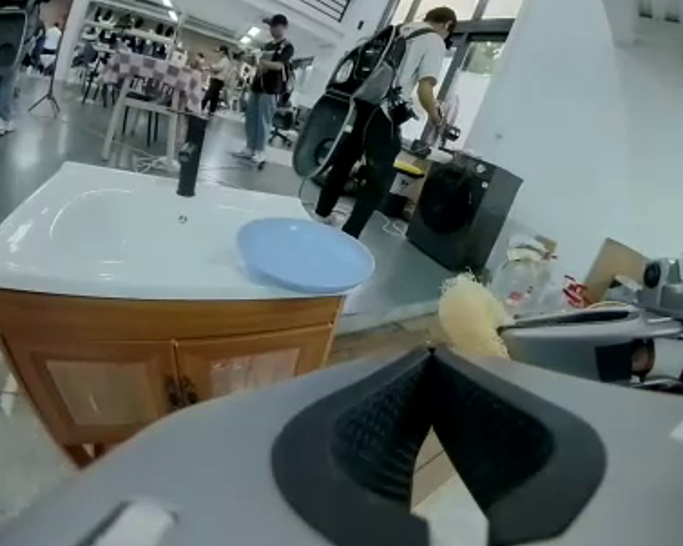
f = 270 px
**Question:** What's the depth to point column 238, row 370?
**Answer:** About 51cm from the camera.

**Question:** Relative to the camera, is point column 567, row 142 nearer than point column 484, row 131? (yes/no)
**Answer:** Yes

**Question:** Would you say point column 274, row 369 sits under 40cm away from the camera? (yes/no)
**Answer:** No

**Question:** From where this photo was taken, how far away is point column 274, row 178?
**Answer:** Point column 274, row 178 sits about 255cm away.

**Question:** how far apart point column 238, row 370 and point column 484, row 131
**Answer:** Close to 273cm.

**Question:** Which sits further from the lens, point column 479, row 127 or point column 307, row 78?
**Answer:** Looks like point column 307, row 78.

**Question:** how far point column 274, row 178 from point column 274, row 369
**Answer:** ~231cm

